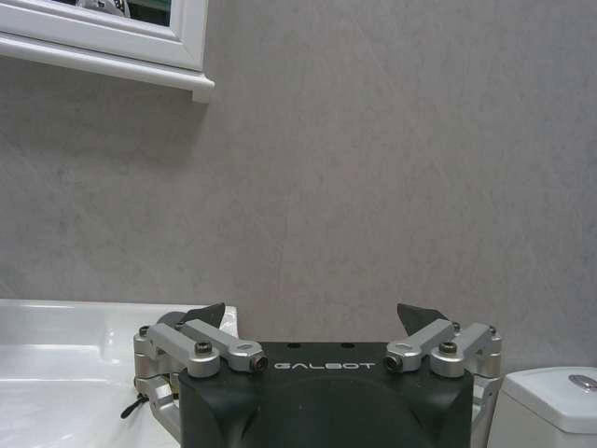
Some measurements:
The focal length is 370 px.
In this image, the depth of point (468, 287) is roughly 0.858 m.
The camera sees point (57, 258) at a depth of 0.609 m.
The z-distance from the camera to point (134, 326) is 0.641 m.
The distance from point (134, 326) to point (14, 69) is 0.447 m.
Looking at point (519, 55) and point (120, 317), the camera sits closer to point (120, 317).
